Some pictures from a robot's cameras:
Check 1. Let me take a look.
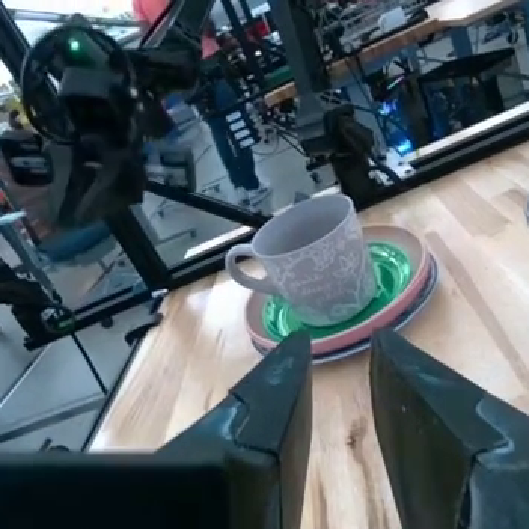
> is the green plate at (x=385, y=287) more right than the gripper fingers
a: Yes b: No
a: Yes
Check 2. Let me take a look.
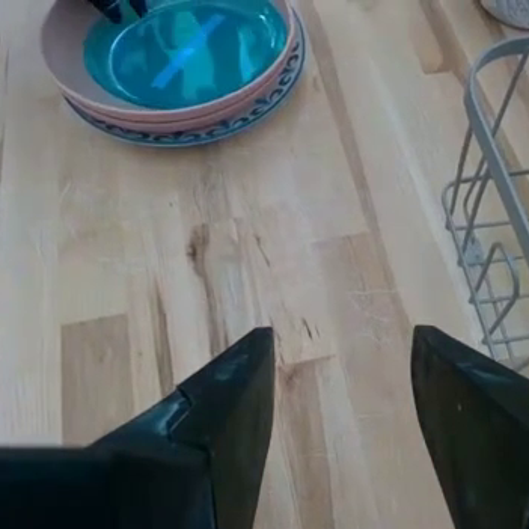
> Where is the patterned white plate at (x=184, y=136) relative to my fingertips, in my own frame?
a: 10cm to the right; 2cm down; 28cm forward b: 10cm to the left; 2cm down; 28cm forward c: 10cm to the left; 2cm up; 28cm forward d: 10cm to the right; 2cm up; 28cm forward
c: 10cm to the left; 2cm up; 28cm forward
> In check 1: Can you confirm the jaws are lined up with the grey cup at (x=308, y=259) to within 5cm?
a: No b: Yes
a: No
